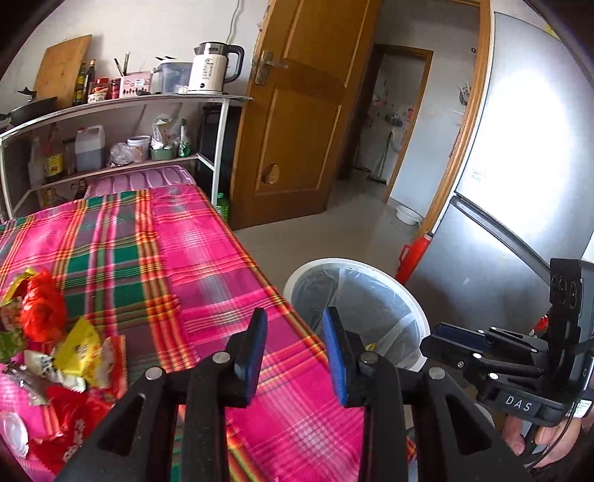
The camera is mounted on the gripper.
[request] Depth reading at the plaid-covered table at 207,260 in centimetres? No need to be exact. Write numbers in words.
[reply] twenty-seven centimetres
[request] Camera-to-wooden door at 297,122 range in centimetres? No need to be exact. Write numbers in words.
[reply] one hundred nine centimetres
[request] Is the spot at pixel 409,143 nearer than 100 centimetres to the camera or not? (Y/N)
[reply] N
[request] Measure how far the wooden door at 297,122 and the kettle at 215,66 are from each other. Report lengths in centimetres. No need to be exact. Write numbers in words.
[reply] fifty-eight centimetres
[request] Is the kettle at 215,66 more remote from the camera than the white bin at 356,314? (Y/N)
[reply] Y
